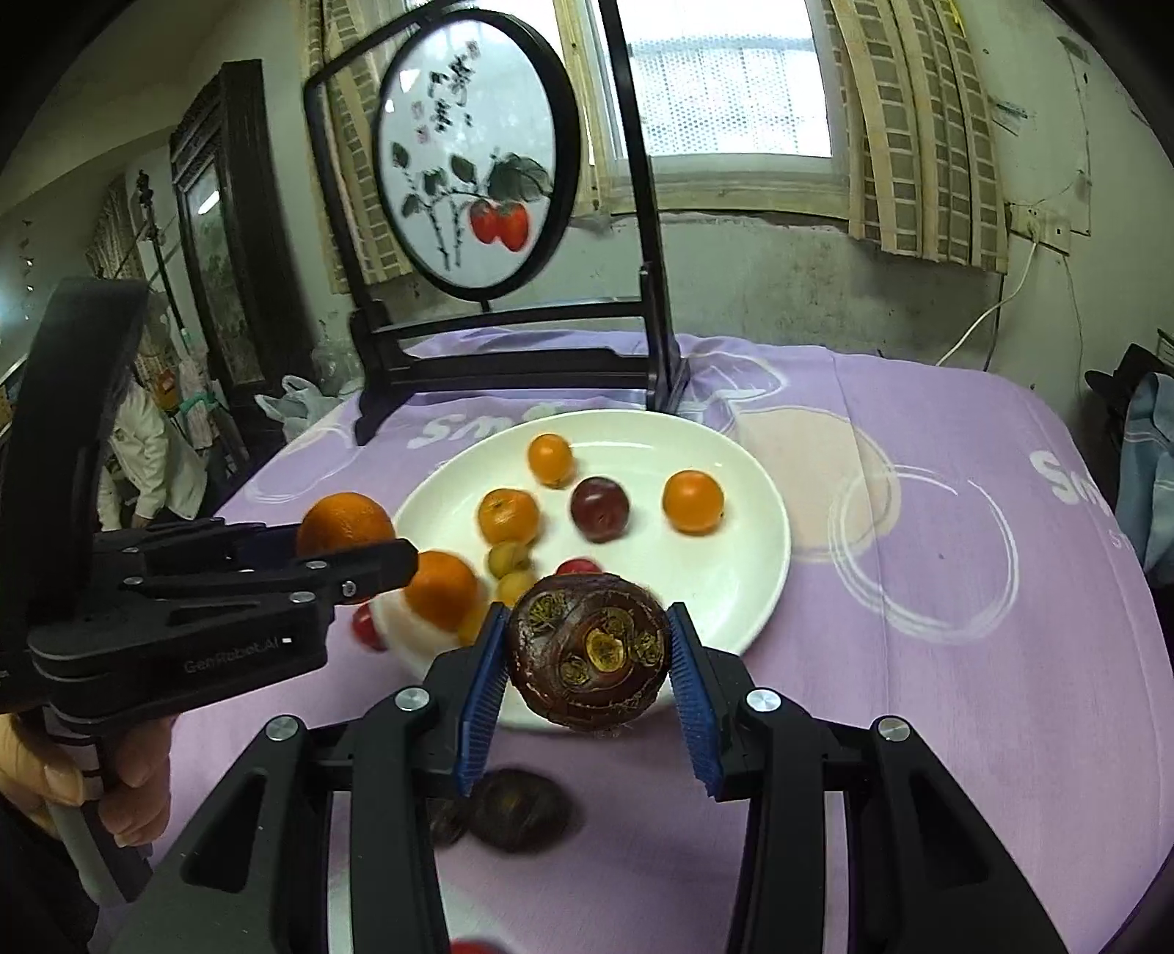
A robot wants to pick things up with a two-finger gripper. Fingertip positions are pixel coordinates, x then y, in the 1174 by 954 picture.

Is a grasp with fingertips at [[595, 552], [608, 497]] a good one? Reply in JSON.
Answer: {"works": true}

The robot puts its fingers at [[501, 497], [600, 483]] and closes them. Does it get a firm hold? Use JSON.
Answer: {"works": false, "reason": "misses"}

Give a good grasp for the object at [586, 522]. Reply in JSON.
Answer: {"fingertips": [[547, 528], [658, 513]]}

